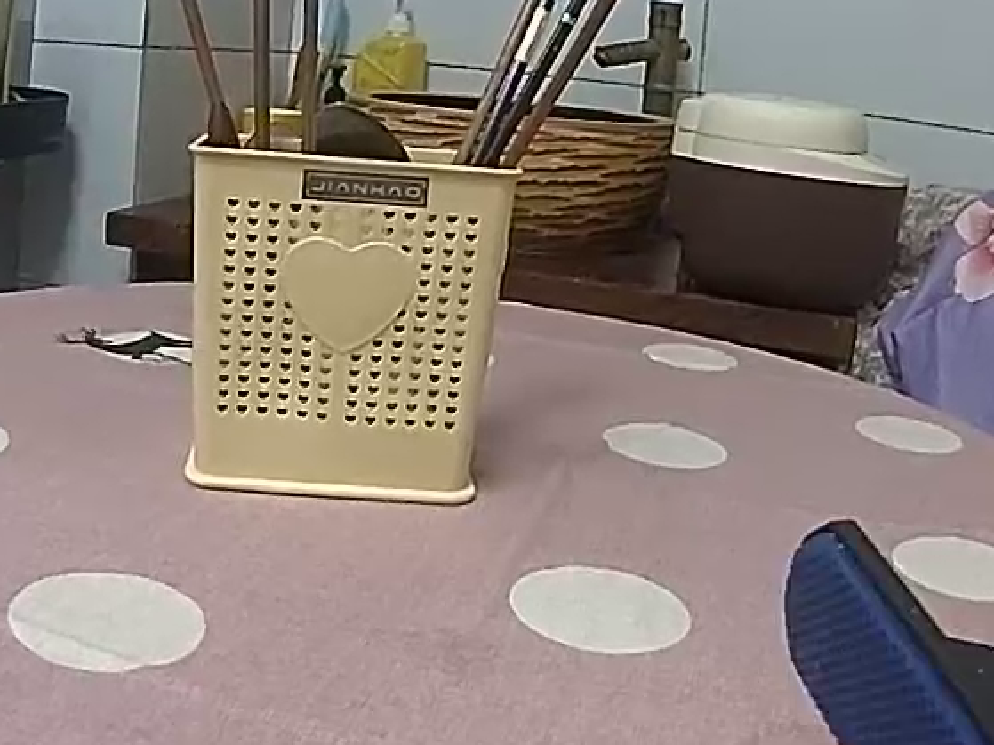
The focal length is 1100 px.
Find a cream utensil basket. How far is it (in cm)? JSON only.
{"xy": [349, 283], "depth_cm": 46.6}
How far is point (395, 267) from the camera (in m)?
0.465
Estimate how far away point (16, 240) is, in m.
1.308
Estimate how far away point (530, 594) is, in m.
0.404
